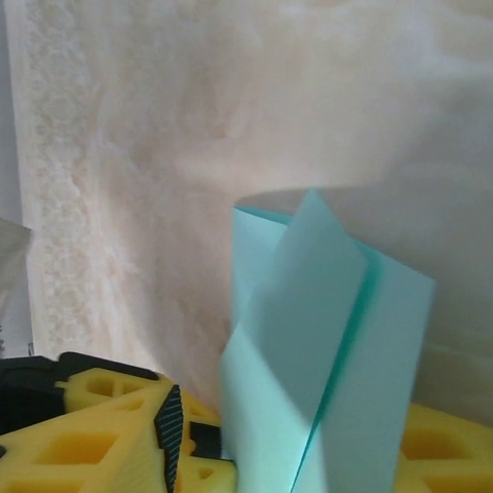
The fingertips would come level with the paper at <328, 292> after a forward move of 0.8 centimeters.
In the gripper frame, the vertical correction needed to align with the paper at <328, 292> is 2.5 centimeters up.
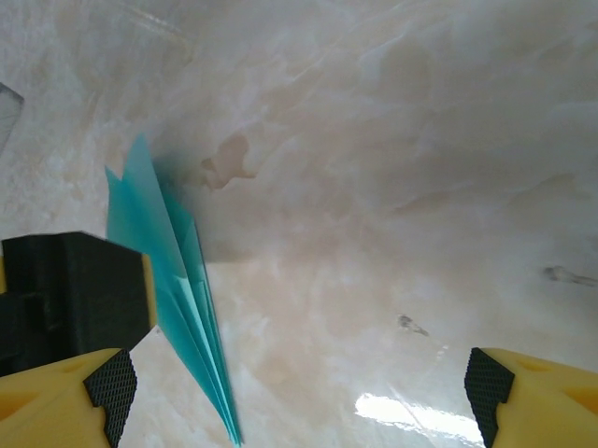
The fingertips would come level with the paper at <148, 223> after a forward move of 14.3 centimeters.
